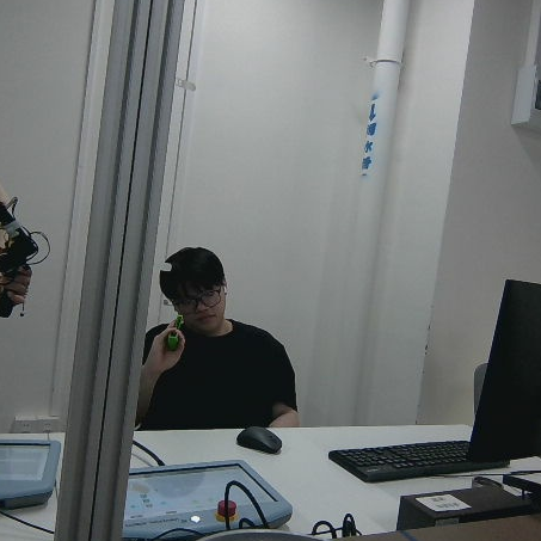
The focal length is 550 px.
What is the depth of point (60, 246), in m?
2.36
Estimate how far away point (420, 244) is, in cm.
240.3
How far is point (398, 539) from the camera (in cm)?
70.2
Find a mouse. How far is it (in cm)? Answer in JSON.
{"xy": [258, 438], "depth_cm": 125.3}
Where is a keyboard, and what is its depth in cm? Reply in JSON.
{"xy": [425, 459], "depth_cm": 127.9}
